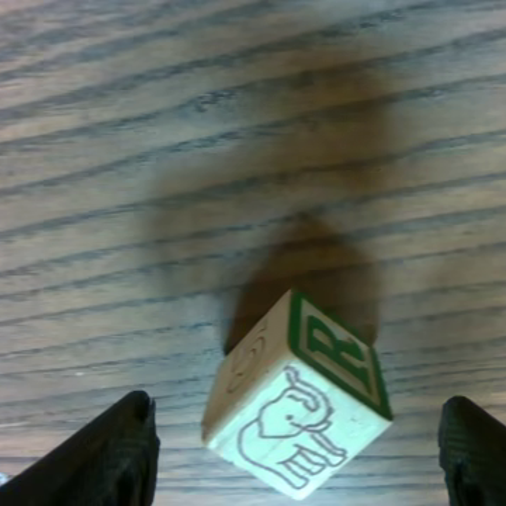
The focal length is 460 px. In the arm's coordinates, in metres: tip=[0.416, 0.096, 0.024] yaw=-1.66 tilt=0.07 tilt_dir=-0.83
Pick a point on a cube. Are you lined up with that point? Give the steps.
Cube: at (300, 412)
Going straight down, the gripper lands at: (308, 418)
Offset right in the picture ≈ -0.002 m
Offset up in the picture ≈ 0.002 m
Picture right, in the arm's axes = (cos(yaw), sin(yaw)) = (cos(-1.66), sin(-1.66)) = (-0.089, -0.996)
Picture up, in the arm's axes = (-sin(yaw), cos(yaw)) = (0.996, -0.089)
Move = offset right · picture right + offset up · picture up = -0.002 · (-0.089, -0.996) + 0.002 · (0.996, -0.089) = (0.002, 0.002) m
New position = tip + move = (0.416, 0.096) + (0.002, 0.002) = (0.418, 0.098) m
Distance to move = √(0.002² + 0.002²) = 0.003 m
Lined up (within 0.02 m)? 0.003 < 0.02, so yes
